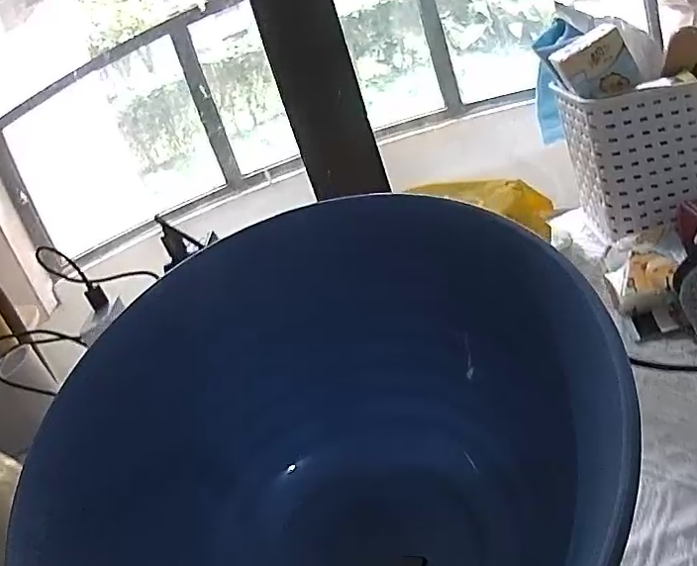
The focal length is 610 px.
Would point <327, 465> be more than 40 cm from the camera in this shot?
no

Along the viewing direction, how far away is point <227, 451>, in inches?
roughly 7.8 in

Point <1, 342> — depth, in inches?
roughly 20.0 in

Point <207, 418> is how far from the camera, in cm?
roughly 19.7 cm

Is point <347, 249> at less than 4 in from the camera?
no

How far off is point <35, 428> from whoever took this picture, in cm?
roughly 46.8 cm

